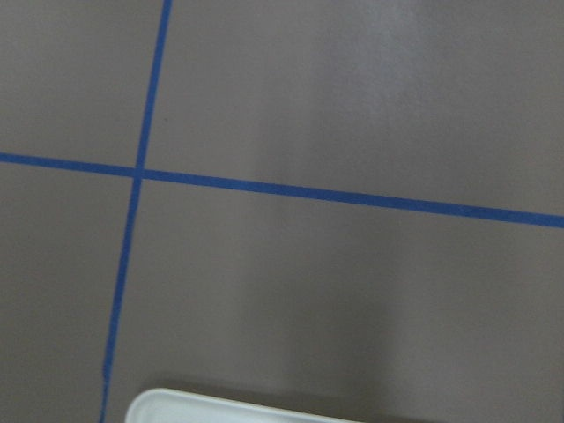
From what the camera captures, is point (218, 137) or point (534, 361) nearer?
point (534, 361)

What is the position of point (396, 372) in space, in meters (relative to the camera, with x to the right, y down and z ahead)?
(0.099, 0.141, 0.352)

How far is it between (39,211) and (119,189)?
0.09 m

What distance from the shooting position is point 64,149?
432 mm

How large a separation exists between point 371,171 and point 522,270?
5.98 inches

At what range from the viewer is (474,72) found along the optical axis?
14.47 inches

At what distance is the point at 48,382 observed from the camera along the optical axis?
40.6cm

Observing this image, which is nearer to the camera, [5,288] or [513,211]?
[513,211]

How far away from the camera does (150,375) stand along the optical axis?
15.31 inches

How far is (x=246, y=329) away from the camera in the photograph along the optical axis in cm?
37.8

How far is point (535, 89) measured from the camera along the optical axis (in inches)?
14.06

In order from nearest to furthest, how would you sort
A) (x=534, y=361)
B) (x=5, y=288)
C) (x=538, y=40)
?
1. (x=534, y=361)
2. (x=538, y=40)
3. (x=5, y=288)

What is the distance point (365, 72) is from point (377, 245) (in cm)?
16.3

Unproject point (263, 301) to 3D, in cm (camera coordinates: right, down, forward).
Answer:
(-1.7, 8.6, 37.9)

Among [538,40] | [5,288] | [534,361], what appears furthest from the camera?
[5,288]

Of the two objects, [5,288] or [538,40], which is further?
[5,288]

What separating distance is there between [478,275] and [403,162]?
0.385 feet

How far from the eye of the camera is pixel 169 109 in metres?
0.42

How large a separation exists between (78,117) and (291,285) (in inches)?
11.30

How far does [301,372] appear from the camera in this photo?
1.199 feet

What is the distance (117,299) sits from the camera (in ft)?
1.32

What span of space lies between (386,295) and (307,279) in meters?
0.07

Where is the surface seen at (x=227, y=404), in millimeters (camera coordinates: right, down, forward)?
(-49, 177, 368)
